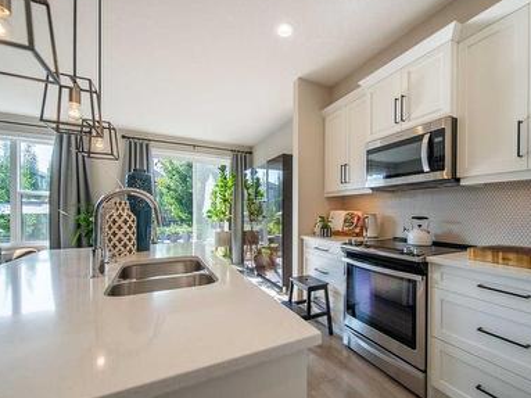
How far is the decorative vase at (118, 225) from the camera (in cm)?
154.5
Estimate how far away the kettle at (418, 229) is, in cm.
200.6
